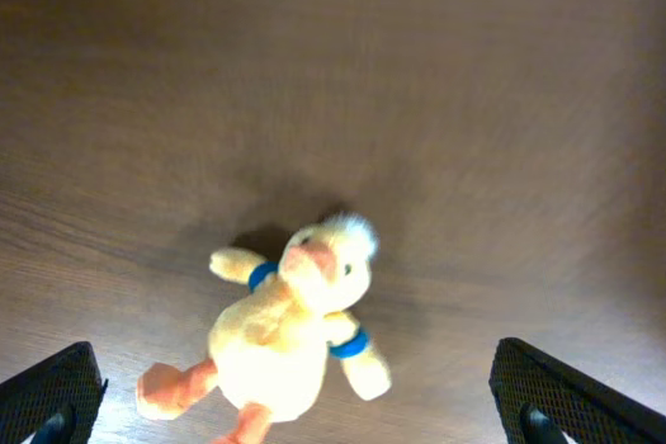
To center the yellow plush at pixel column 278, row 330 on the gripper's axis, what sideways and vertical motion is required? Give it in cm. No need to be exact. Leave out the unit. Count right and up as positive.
[-1, -7]
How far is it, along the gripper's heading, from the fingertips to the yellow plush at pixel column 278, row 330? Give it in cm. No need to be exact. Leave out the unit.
9
